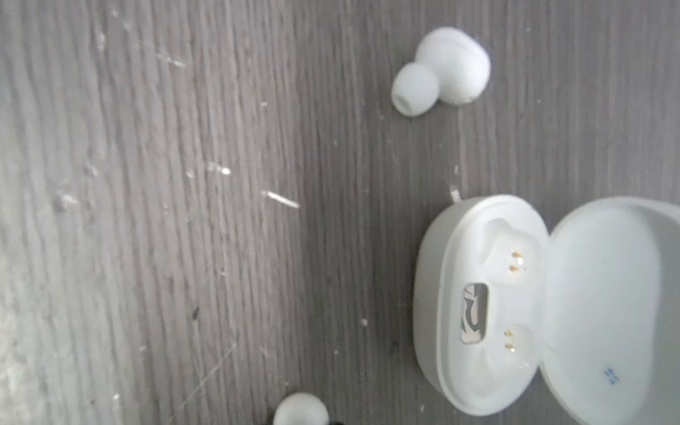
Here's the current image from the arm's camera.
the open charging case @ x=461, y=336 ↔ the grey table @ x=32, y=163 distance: 0.112 metres
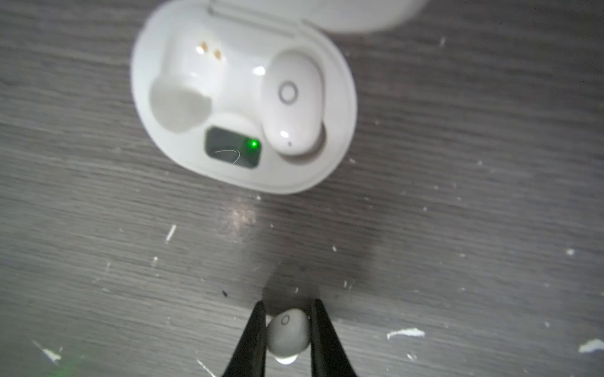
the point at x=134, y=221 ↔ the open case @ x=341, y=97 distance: 0.094 metres
